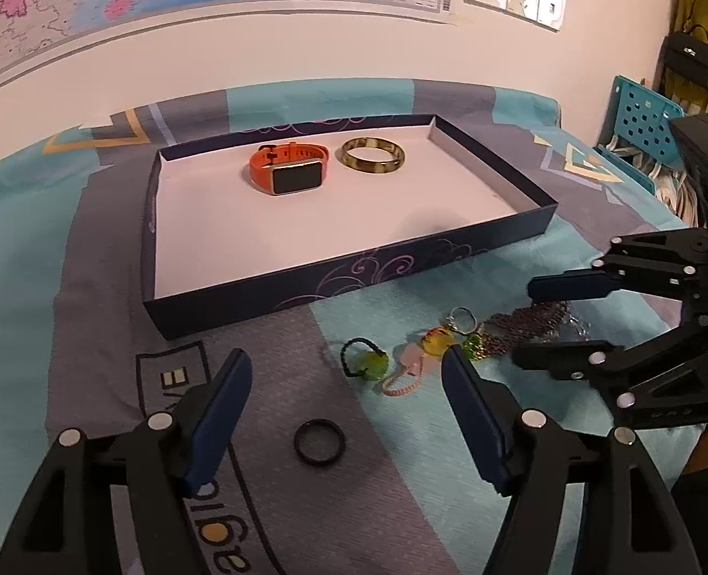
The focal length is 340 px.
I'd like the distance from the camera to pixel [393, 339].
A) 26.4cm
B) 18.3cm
B
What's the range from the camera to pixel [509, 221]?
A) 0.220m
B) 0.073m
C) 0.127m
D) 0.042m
A
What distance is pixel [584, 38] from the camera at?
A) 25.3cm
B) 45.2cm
B
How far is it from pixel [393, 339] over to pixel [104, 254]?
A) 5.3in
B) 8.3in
B
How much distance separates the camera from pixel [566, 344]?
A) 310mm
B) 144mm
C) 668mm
B
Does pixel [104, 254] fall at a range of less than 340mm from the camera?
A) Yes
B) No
A
